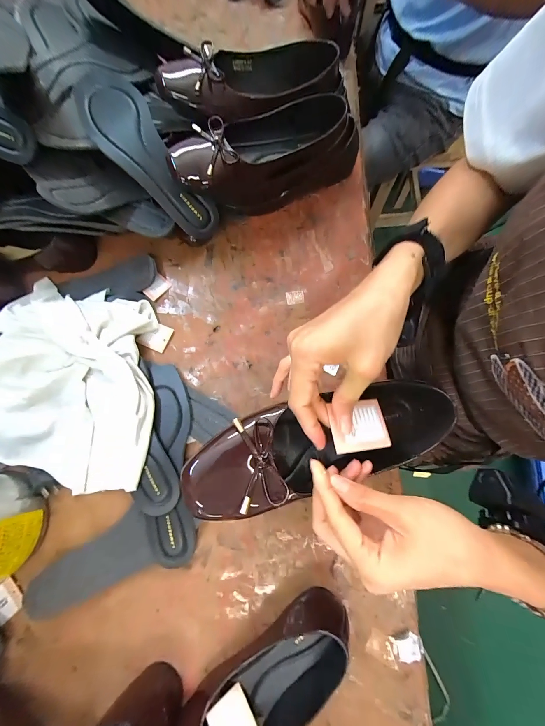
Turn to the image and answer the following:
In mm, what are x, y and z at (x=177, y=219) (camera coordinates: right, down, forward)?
(-132, -199, 391)

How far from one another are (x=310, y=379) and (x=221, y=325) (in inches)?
10.17

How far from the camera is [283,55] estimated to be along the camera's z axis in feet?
1.35

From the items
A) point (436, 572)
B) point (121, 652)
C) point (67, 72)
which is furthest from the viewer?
point (67, 72)

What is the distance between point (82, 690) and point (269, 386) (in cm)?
41.6

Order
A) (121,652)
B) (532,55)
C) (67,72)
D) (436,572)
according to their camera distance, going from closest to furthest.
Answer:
(436,572), (532,55), (121,652), (67,72)

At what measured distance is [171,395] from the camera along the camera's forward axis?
1.316 ft

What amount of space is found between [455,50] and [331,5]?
0.25 meters

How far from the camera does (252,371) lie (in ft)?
1.34

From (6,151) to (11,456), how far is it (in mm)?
407

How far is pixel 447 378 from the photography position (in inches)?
13.92

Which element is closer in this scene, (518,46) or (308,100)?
(518,46)

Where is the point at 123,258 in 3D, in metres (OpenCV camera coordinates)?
(-0.243, -0.171, 0.463)

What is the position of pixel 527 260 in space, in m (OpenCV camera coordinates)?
(0.175, -0.070, 0.194)

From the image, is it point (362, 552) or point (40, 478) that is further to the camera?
point (40, 478)

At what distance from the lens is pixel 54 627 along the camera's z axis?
0.35 m

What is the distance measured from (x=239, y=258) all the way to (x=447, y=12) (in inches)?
22.92

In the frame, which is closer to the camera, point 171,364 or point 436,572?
point 436,572

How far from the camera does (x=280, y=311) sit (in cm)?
43.0

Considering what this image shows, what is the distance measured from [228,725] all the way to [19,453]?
0.40 m

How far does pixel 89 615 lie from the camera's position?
34.9cm

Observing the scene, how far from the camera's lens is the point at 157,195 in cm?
37.5

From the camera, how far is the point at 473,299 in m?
0.26
